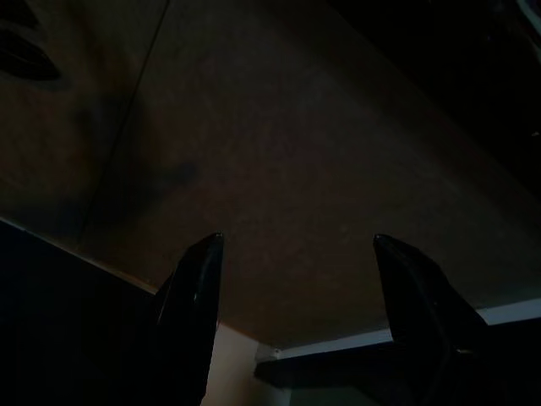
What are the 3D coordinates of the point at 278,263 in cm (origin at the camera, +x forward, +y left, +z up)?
(55.3, -1.4, -10.5)

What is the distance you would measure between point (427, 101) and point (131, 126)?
31.6 cm

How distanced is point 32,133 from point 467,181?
0.537 meters

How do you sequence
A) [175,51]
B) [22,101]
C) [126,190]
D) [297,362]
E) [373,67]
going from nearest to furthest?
[373,67] → [175,51] → [22,101] → [126,190] → [297,362]

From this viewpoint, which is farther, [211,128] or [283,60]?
[211,128]

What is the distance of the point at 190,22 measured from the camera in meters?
0.291

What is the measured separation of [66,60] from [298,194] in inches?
11.31

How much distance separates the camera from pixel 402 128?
12.29 inches

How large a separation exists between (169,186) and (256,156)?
0.152 metres

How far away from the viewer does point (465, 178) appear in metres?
0.335

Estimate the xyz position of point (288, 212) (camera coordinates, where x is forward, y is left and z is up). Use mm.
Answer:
(447, -25, -19)

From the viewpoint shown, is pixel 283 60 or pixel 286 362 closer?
pixel 283 60

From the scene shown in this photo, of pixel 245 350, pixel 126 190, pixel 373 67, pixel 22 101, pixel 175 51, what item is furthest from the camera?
pixel 245 350

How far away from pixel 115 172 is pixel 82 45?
0.191 meters

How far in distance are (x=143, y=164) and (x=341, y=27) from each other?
30.3cm

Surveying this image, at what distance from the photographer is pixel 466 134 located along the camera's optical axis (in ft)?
0.988

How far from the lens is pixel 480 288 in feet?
1.517

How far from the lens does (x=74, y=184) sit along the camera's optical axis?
21.26 inches

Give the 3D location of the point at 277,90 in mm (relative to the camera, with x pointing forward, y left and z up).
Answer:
(318, -7, 100)

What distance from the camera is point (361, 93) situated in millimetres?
298

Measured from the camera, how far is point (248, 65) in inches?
12.11

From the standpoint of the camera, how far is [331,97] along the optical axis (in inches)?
12.16
